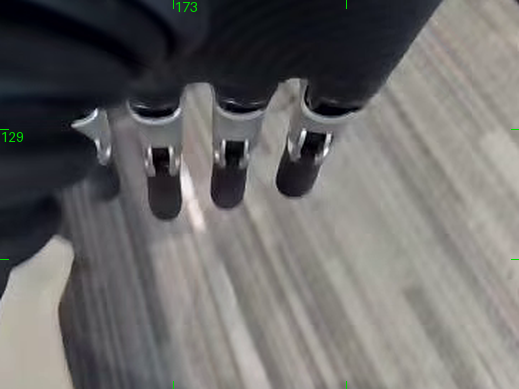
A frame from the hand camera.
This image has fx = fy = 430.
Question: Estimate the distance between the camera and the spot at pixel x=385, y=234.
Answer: 62.3 cm

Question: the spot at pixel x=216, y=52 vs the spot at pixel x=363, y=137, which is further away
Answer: the spot at pixel x=363, y=137

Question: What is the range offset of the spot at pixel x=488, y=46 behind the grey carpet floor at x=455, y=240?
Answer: 12.3 cm

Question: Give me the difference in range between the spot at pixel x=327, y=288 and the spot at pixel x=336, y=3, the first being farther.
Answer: 52.1 cm

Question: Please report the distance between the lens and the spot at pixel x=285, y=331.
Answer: 57.3 cm

